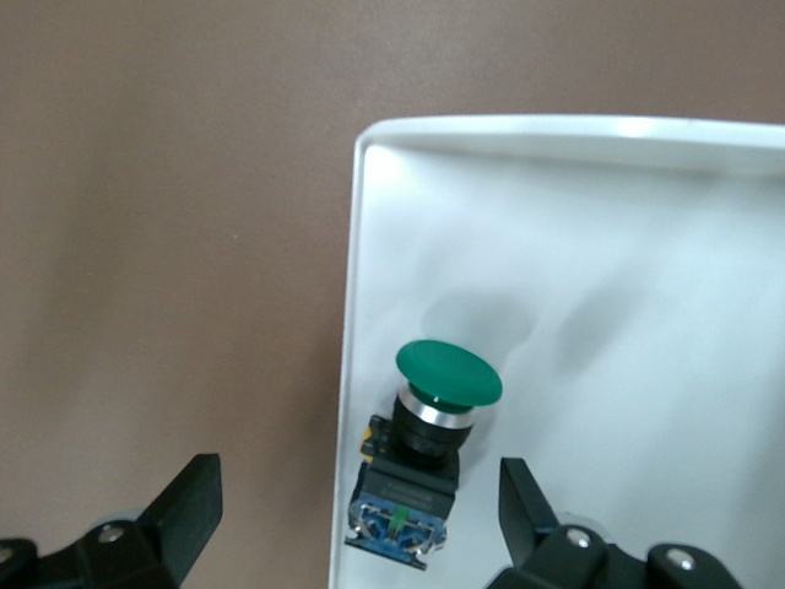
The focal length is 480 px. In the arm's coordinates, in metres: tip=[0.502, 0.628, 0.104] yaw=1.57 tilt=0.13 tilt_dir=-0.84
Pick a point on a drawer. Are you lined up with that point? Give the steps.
Drawer: pixel (358, 307)
Spot straight below the gripper: (364, 468)
Error right in the image ≈ -0.004 m
Error up in the image ≈ 0.051 m
Image right, in the arm's axes = (cos(yaw), sin(yaw)) = (cos(1.57), sin(1.57)) = (0.001, 1.000)
Image up, in the arm's axes = (-sin(yaw), cos(yaw)) = (-1.000, 0.001)
Move = error right × image right + error up × image up = -0.004 × (0.001, 1.000) + 0.051 × (-1.000, 0.001) = (-0.051, -0.004) m
Target = tip + move = (0.502, 0.628) + (-0.051, -0.004) = (0.451, 0.624) m
Distance to move = √((-0.051)² + (-0.004)²) = 0.051 m
Lined up (within 0.02 m)? 0.051 ≥ 0.02, so no
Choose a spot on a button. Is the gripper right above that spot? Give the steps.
Button: pixel (449, 371)
Spot straight below the gripper: (364, 468)
Error right in the image ≈ 0.029 m
Error up in the image ≈ 0.033 m
Image right, in the arm's axes = (cos(yaw), sin(yaw)) = (cos(1.57), sin(1.57)) = (0.001, 1.000)
Image up, in the arm's axes = (-sin(yaw), cos(yaw)) = (-1.000, 0.001)
Move = error right × image right + error up × image up = 0.029 × (0.001, 1.000) + 0.033 × (-1.000, 0.001) = (-0.033, 0.029) m
Target = tip + move = (0.502, 0.628) + (-0.033, 0.029) = (0.469, 0.657) m
Distance to move = √((-0.033)² + 0.029²) = 0.044 m
Lined up (within 0.02 m)? 0.044 ≥ 0.02, so no
